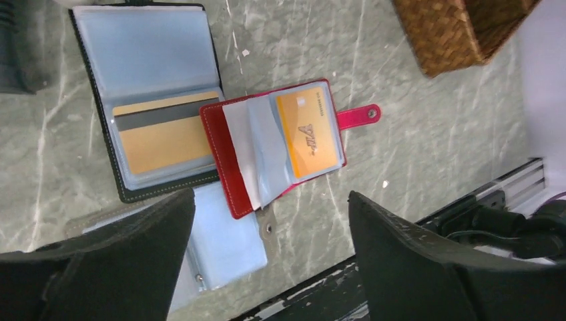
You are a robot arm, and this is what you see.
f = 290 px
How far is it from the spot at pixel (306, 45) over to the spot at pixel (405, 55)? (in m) 0.167
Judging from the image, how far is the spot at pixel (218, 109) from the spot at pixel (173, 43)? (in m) 0.064
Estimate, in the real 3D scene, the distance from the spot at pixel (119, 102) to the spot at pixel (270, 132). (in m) 0.127
